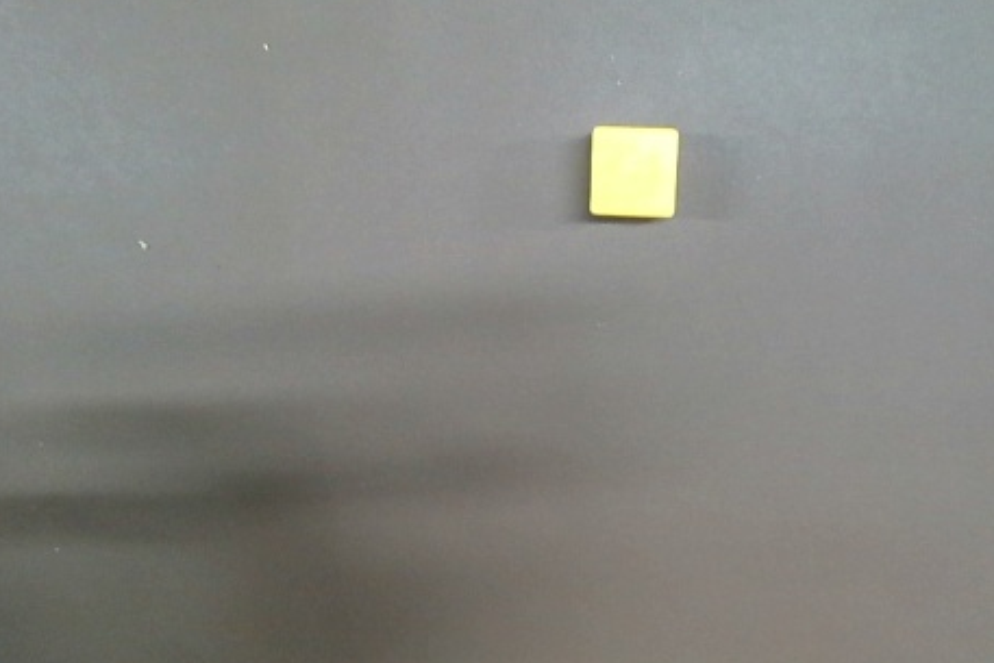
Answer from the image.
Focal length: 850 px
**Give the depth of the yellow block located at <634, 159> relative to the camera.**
around 48 centimeters

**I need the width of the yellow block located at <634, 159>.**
around 5 centimeters

